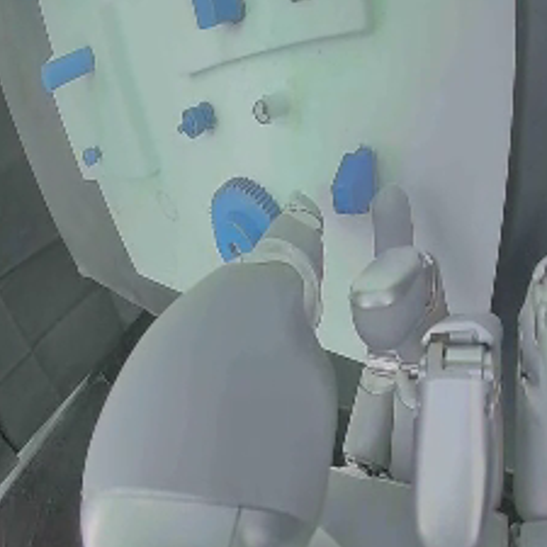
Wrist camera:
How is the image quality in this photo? The image is rather soft and low in resolution, with washed-out colours on the pale surface.
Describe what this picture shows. A grey robotic hand reaches over a pale work surface with several blue parts on it, including a toothed gear, and dark tiles are visible off to the side.
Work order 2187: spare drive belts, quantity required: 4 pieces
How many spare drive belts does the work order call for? The work order calls for 4 pieces.
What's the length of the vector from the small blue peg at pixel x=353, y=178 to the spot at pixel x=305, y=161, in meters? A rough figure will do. 0.04 metres
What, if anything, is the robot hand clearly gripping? The hand does not appear to be clearly gripping anything.
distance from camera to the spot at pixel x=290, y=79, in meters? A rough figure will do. 0.14 metres
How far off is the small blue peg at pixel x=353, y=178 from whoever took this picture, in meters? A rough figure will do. 0.13 metres
